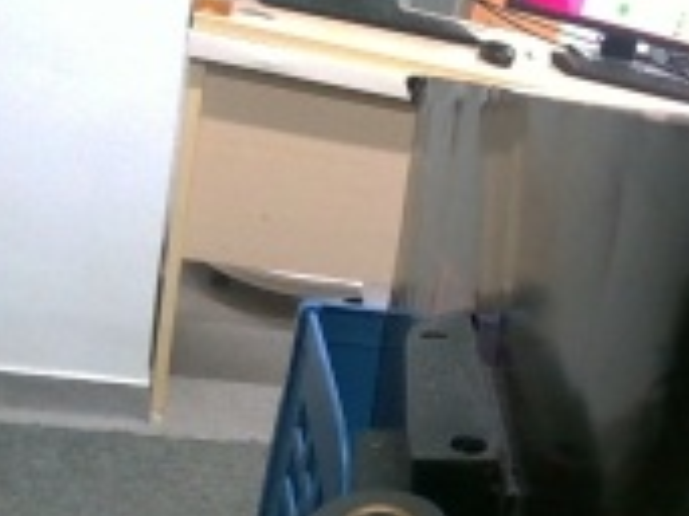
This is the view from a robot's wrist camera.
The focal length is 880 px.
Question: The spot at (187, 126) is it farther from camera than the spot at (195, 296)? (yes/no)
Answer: no

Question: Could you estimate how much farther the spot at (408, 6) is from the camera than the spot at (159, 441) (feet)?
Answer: 1.4 ft

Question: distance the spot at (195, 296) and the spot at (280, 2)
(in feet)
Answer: 2.5 ft

